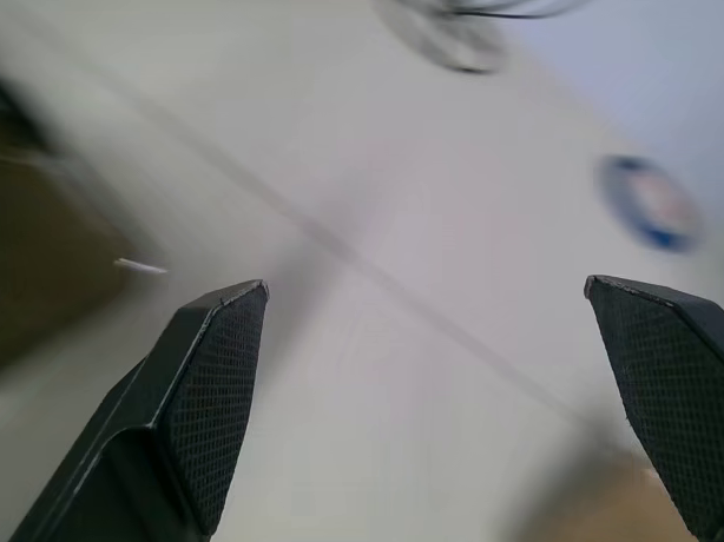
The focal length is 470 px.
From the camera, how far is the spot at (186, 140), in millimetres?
266
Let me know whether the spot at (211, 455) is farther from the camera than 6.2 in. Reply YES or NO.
NO
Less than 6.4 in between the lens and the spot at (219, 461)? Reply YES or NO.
YES
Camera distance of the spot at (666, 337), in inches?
3.0
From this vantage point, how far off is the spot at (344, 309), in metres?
0.266
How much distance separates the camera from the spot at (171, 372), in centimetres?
6.4
